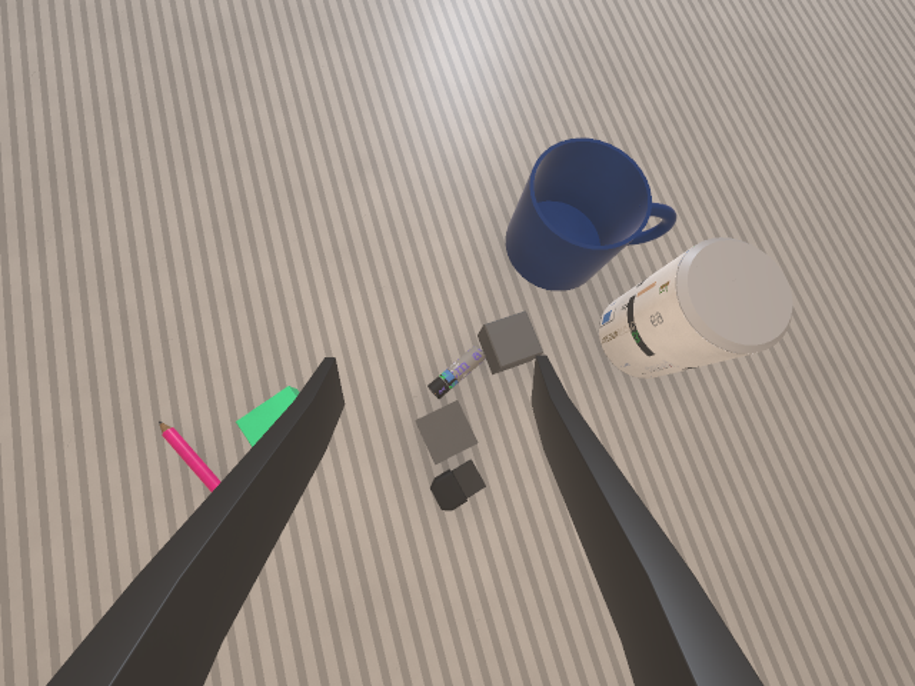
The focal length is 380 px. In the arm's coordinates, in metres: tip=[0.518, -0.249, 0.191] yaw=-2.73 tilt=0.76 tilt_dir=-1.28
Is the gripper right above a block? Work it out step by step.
Block: pixel (446, 432)
Spot straight below the gripper: (428, 406)
Offset right in the picture ≈ 0.012 m
Offset up in the picture ≈ -0.020 m
Picture right, in the arm's axes = (cos(yaw), sin(yaw)) = (cos(-2.73), sin(-2.73)) = (-0.916, -0.400)
Picture up, in the arm's axes = (-sin(yaw), cos(yaw)) = (0.400, -0.916)
Move = offset right · picture right + offset up · picture up = 0.012 · (-0.916, -0.400) + (-0.020) · (0.400, -0.916) = (-0.019, 0.014) m
Target = tip + move = (0.518, -0.249) + (-0.019, 0.014) = (0.499, -0.235) m
Distance to move = √((-0.019)² + 0.014²) = 0.024 m
Lined up (within 0.02 m)? 0.024 ≥ 0.02, so no
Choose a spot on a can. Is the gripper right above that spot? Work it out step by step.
Can: pixel (698, 310)
Spot straight below the gripper: (428, 406)
Offset right in the picture ≈ 0.153 m
Offset up in the picture ≈ 0.047 m
Picture right, in the arm's axes = (cos(yaw), sin(yaw)) = (cos(-2.73), sin(-2.73)) = (-0.916, -0.400)
Picture up, in the arm's axes = (-sin(yaw), cos(yaw)) = (0.400, -0.916)
Move = offset right · picture right + offset up · picture up = 0.153 · (-0.916, -0.400) + 0.047 · (0.400, -0.916) = (-0.121, -0.104) m
Target = tip + move = (0.518, -0.249) + (-0.121, -0.104) = (0.397, -0.353) m
Distance to move = √((-0.121)² + (-0.104)²) = 0.160 m
Lined up (within 0.02 m)? 0.160 ≥ 0.02, so no
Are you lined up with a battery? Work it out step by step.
Battery: pixel (456, 372)
Spot straight below the gripper: (428, 406)
Offset right in the picture ≈ 0.022 m
Offset up in the picture ≈ 0.025 m
Picture right, in the arm's axes = (cos(yaw), sin(yaw)) = (cos(-2.73), sin(-2.73)) = (-0.916, -0.400)
Picture up, in the arm's axes = (-sin(yaw), cos(yaw)) = (0.400, -0.916)
Move = offset right · picture right + offset up · picture up = 0.022 · (-0.916, -0.400) + 0.025 · (0.400, -0.916) = (-0.010, -0.032) m
Target = tip + move = (0.518, -0.249) + (-0.010, -0.032) = (0.508, -0.281) m
Distance to move = √((-0.010)² + (-0.032)²) = 0.034 m
Lined up (within 0.02 m)? 0.034 ≥ 0.02, so no
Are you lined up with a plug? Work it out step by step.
Plug: pixel (456, 486)
Spot straight below the gripper: (428, 406)
Offset right in the picture ≈ 0.020 m
Offset up in the picture ≈ -0.058 m
Picture right, in the arm's axes = (cos(yaw), sin(yaw)) = (cos(-2.73), sin(-2.73)) = (-0.916, -0.400)
Picture up, in the arm's axes = (-sin(yaw), cos(yaw)) = (0.400, -0.916)
Move = offset right · picture right + offset up · picture up = 0.020 · (-0.916, -0.400) + (-0.058) · (0.400, -0.916) = (-0.042, 0.045) m
Target = tip + move = (0.518, -0.249) + (-0.042, 0.045) = (0.476, -0.204) m
Distance to move = √((-0.042)² + 0.045²) = 0.062 m
Lined up (within 0.02 m)? 0.062 ≥ 0.02, so no
